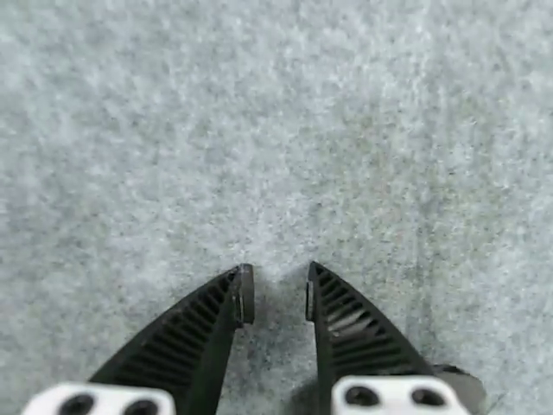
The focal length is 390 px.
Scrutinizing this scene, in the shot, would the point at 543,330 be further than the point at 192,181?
Yes

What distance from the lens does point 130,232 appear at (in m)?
0.12

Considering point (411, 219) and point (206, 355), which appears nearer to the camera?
point (206, 355)

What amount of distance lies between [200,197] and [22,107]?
5.1 centimetres

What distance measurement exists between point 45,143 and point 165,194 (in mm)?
34

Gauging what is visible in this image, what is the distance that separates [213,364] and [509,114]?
106 mm

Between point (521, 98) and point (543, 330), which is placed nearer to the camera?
point (521, 98)

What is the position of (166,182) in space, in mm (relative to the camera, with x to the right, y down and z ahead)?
(-29, -6, 112)

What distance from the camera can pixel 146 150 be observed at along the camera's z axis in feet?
0.36

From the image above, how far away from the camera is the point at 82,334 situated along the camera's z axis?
0.12 metres

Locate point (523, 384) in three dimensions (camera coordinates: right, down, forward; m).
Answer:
(0.096, 0.068, 0.147)

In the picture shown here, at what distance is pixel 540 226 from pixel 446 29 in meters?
0.07

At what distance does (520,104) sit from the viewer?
11.3cm

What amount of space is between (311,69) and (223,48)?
0.94 inches

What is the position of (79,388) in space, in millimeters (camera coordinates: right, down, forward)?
(-35, 34, 73)

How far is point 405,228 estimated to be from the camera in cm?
12.3

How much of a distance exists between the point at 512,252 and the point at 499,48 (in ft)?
0.21

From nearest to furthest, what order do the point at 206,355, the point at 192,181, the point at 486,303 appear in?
the point at 206,355
the point at 192,181
the point at 486,303

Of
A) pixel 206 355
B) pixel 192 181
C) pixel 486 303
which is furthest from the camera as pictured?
pixel 486 303

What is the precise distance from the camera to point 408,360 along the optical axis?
0.273 feet

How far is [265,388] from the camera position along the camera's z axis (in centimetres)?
13.9

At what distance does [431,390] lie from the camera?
74 mm

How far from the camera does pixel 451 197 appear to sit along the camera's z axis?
12.1cm
